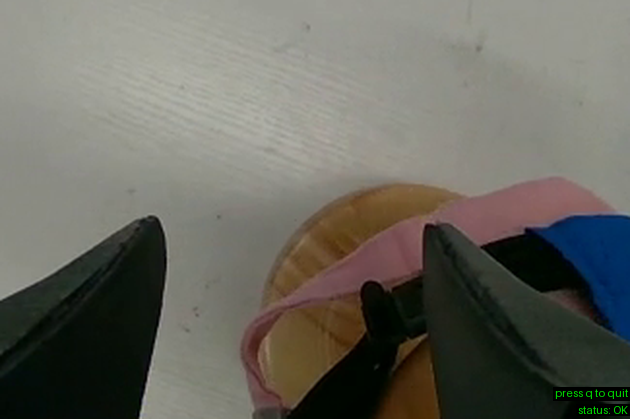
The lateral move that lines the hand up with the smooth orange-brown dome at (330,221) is 0.3 inches to the right.
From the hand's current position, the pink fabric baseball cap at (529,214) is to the right.
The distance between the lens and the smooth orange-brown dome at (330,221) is 15.4 inches.
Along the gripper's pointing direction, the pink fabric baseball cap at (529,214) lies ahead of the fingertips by 1.7 inches.
